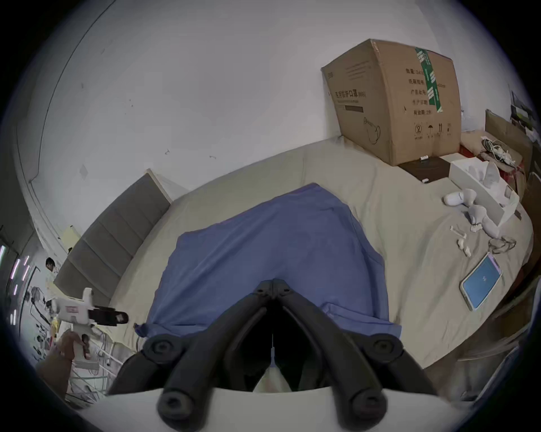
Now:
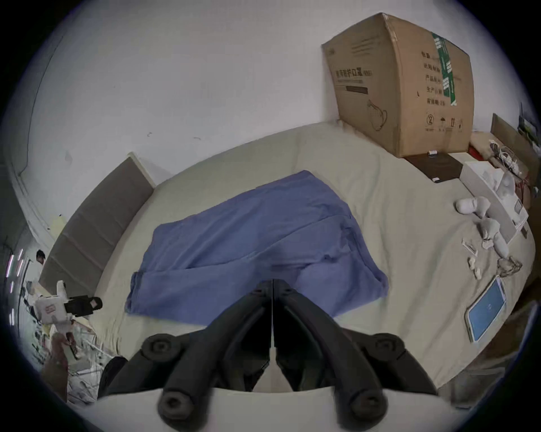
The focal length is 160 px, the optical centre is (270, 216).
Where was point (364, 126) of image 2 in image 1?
[363, 141]
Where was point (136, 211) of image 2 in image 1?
[154, 223]
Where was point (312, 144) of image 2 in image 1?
[317, 160]
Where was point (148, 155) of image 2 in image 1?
[166, 171]
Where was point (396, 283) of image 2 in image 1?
[391, 263]
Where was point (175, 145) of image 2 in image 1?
[192, 163]
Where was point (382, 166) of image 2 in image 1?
[378, 174]
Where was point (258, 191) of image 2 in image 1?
[274, 201]
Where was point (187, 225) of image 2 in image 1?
[211, 232]
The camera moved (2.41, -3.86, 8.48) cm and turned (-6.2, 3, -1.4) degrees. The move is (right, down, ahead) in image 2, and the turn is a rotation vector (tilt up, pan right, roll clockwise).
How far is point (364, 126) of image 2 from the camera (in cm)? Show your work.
Match in image 1: (363, 141)
Lens distortion: too large to triangulate
Depth ≈ 59.1 cm
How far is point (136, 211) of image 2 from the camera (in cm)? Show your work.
Match in image 1: (154, 223)
Lens distortion: too large to triangulate
Depth ≈ 91.5 cm
